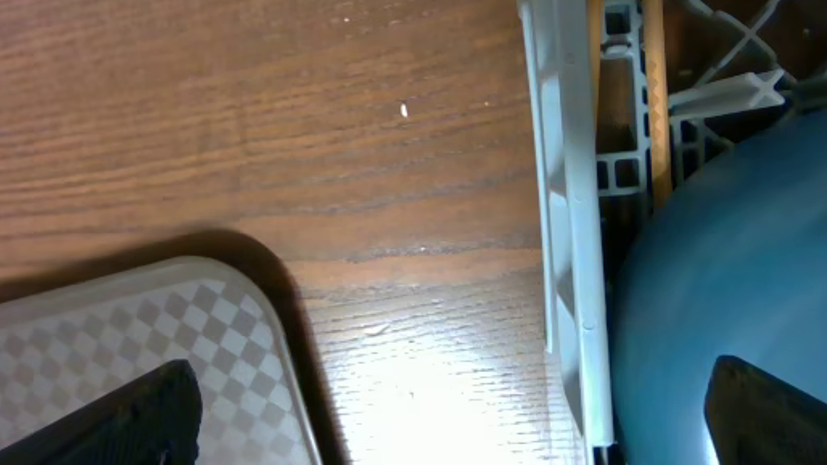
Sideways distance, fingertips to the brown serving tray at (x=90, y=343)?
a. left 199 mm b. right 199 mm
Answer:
a
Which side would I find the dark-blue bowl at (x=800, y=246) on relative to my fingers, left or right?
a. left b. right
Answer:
b
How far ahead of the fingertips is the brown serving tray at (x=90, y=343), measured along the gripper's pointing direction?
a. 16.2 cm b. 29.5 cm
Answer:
a
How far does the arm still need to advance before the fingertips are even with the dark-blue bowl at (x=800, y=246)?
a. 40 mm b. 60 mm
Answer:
b
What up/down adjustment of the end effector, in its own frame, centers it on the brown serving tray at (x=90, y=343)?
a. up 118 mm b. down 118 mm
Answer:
b
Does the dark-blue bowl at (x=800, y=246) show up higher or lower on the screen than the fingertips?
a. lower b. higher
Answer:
b
